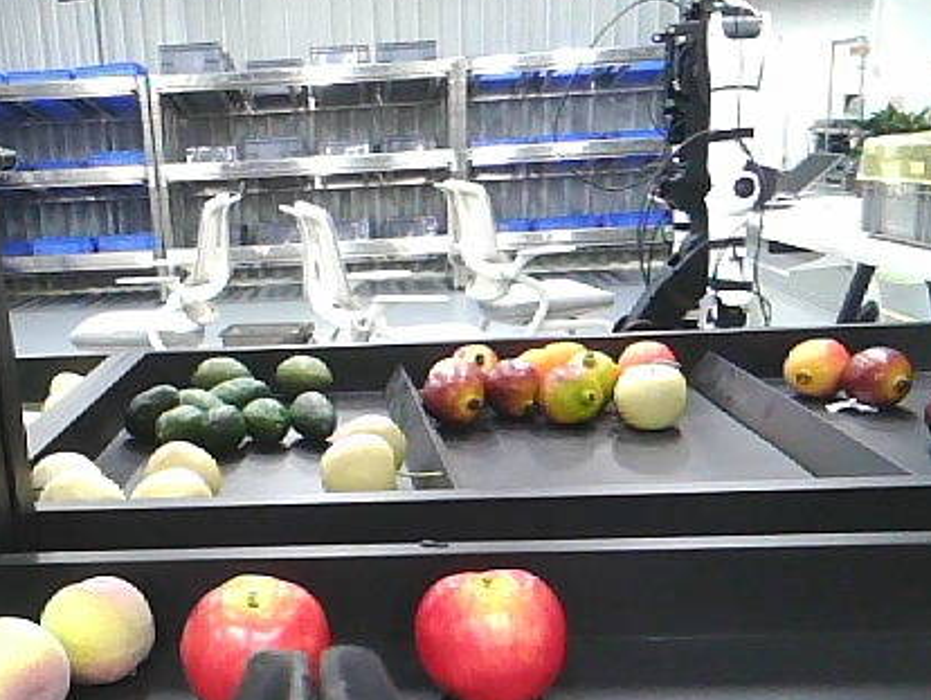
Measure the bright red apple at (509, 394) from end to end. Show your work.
True size: about 7.5 cm
Edge pixels: (506, 415), (517, 358)
Apparent size = sqrt((517 - 506)^2 + (415 - 358)^2) = 58 px
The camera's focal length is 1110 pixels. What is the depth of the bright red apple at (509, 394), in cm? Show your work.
Distance = focal length * true size / apparent size = 1110 * 7.5 / 58 = 143.5 cm
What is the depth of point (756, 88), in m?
2.154
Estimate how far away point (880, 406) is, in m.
1.371
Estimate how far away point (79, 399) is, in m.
1.363
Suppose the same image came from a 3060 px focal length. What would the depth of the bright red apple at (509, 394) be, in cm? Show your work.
Distance = focal length * true size / apparent size = 3060 * 7.5 / 58 = 395.7 cm
